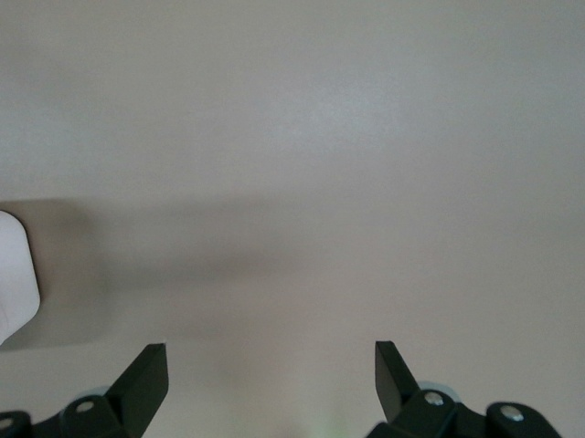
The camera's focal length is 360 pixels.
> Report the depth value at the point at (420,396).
Approx. 0.107 m
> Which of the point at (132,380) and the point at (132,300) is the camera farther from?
The point at (132,300)
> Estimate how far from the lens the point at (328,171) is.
Approx. 0.568 m
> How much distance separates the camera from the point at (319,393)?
Approx. 0.648 m
